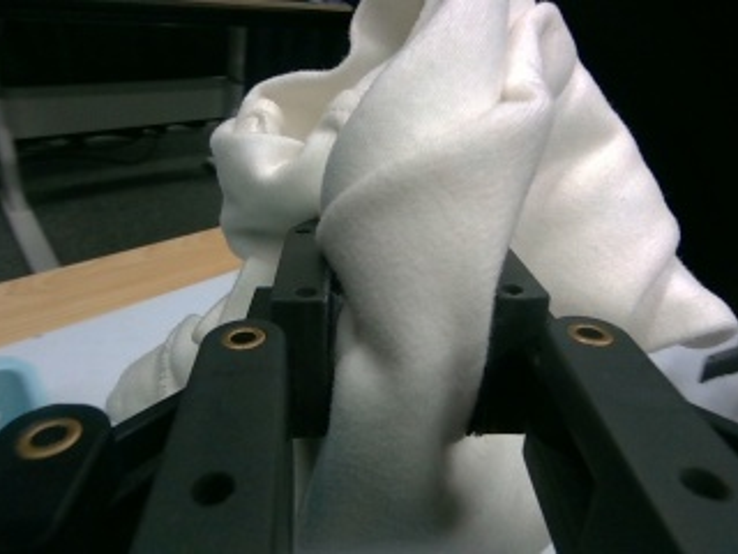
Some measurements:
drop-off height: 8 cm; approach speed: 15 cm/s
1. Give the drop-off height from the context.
8 cm
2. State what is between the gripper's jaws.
The white fabric is between the gripper's jaws.
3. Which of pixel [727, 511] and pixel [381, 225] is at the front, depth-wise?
pixel [727, 511]
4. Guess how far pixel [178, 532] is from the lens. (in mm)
~45 millimetres
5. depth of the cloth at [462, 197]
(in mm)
~74 millimetres
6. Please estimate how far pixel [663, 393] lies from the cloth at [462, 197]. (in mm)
~37 millimetres
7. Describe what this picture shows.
A black robotic gripper holds a bunched-up piece of white fabric above a table, with a dark room in the background.
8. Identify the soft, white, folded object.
It is a piece of white cloth, possibly a garment.
